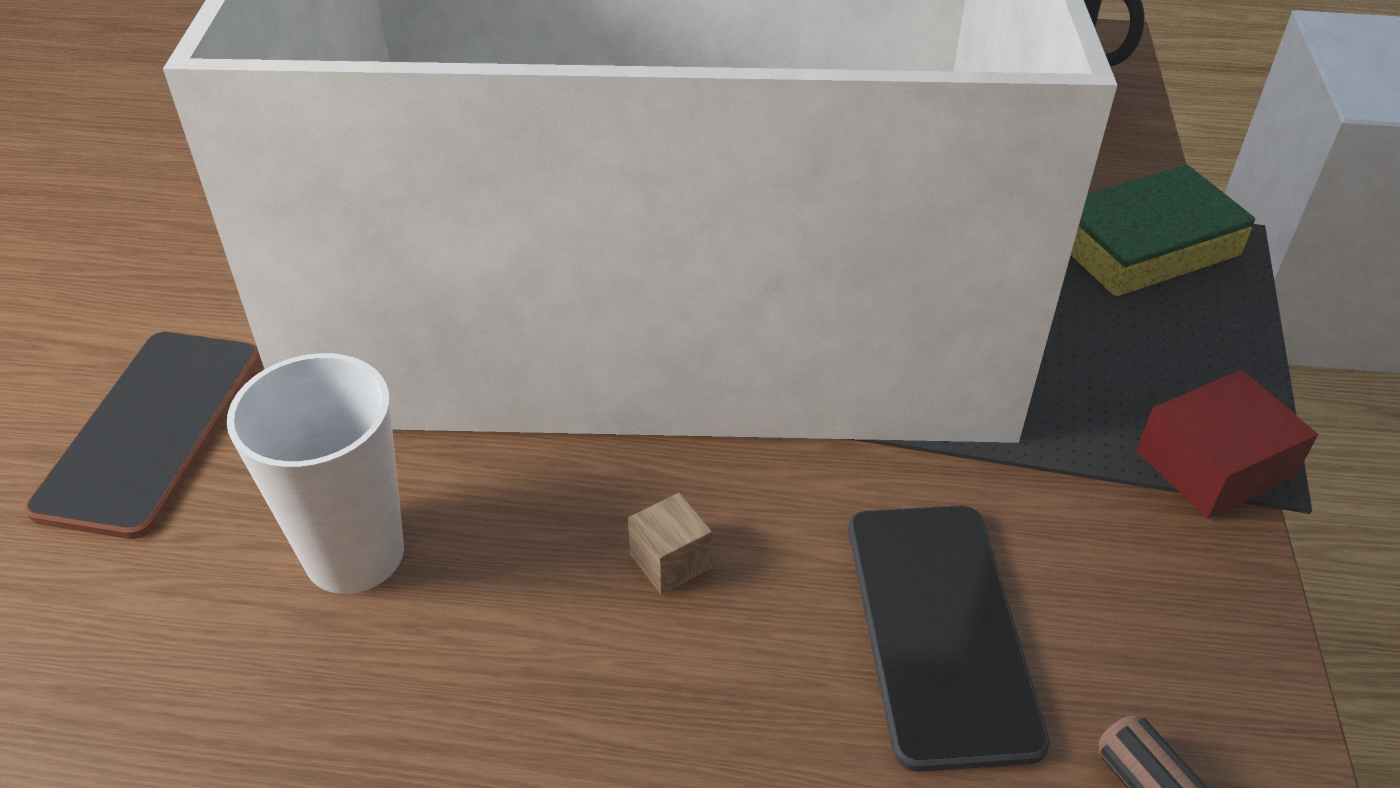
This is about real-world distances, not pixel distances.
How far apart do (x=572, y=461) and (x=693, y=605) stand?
0.372 feet

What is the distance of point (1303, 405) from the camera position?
2.008 meters

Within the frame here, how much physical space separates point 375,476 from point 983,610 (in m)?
0.289

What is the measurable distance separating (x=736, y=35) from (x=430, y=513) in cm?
38.8

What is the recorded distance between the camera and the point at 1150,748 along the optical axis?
1.713 ft

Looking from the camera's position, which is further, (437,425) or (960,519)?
(437,425)

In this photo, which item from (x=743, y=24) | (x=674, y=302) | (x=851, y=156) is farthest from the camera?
(x=743, y=24)

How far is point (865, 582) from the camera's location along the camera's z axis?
1.974ft

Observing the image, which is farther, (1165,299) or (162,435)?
(1165,299)

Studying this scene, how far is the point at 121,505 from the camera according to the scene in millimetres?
633

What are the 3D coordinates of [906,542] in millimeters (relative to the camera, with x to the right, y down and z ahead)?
(103, 74, 619)

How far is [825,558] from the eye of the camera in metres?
0.622

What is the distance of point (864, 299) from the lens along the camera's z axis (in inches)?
23.81

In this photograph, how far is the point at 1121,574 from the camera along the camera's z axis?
61.6 centimetres

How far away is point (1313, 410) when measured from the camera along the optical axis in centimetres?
200.0

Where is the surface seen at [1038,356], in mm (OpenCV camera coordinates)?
(171, -19, 629)

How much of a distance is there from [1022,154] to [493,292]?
0.840 ft
